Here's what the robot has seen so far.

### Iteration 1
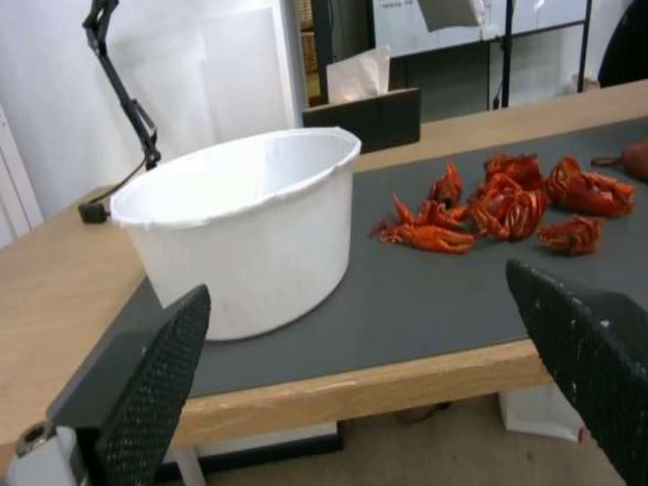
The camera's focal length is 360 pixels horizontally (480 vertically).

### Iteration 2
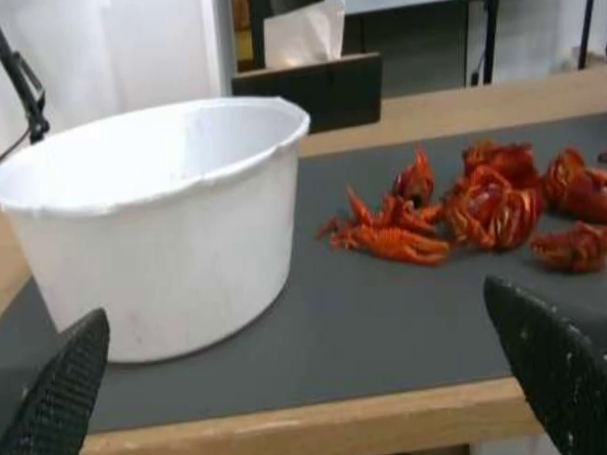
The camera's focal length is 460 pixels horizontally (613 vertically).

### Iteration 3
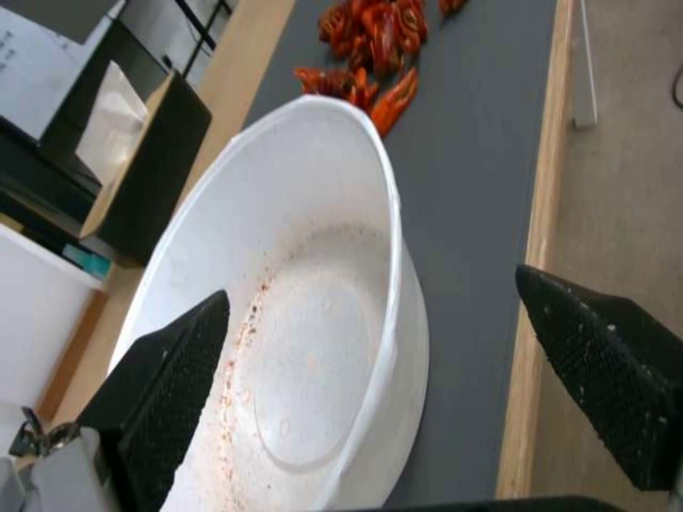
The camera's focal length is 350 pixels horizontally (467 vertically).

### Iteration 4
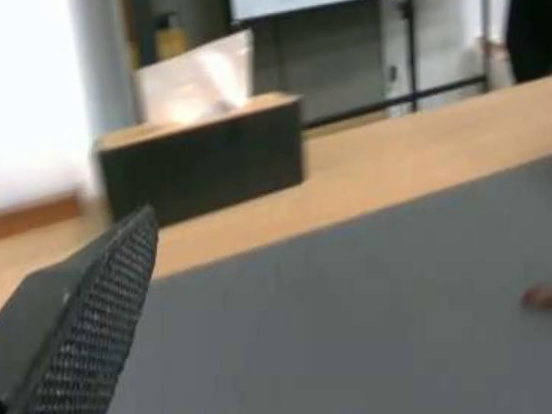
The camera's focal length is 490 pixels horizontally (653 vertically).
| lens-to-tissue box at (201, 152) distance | 52.6 centimetres |
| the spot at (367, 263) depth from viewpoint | 40.6 centimetres |
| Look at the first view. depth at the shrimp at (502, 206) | 36.2 centimetres |
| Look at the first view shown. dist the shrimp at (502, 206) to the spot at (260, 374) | 26.6 centimetres |
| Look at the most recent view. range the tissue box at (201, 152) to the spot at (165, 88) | 7.2 centimetres |
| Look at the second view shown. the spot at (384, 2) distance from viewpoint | 238.5 centimetres |
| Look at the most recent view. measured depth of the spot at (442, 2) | 232.5 centimetres |
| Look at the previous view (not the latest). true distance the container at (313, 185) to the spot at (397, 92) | 11.3 centimetres |
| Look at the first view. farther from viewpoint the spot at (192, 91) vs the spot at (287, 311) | the spot at (192, 91) |
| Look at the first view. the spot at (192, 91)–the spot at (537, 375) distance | 79.8 centimetres |
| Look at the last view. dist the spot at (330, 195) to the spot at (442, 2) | 210.2 centimetres |
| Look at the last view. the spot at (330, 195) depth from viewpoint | 51.6 centimetres |
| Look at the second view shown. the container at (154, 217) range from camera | 26.0 centimetres |
